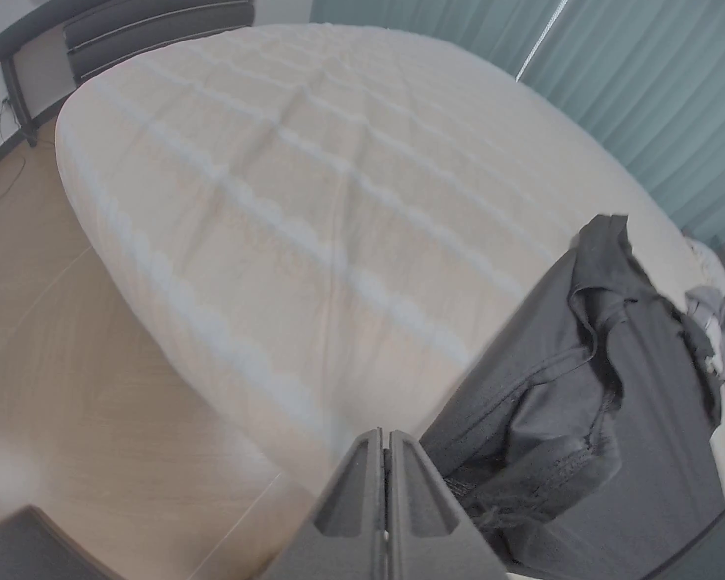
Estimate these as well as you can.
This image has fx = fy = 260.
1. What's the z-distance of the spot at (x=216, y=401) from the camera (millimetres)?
About 122 mm
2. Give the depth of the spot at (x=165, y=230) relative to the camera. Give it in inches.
About 5.5 in
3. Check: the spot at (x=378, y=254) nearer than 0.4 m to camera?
Yes
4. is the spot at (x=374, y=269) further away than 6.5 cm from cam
Yes
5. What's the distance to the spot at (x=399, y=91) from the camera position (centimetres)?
About 31.1 cm
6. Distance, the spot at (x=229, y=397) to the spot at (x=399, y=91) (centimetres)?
About 40.6 cm
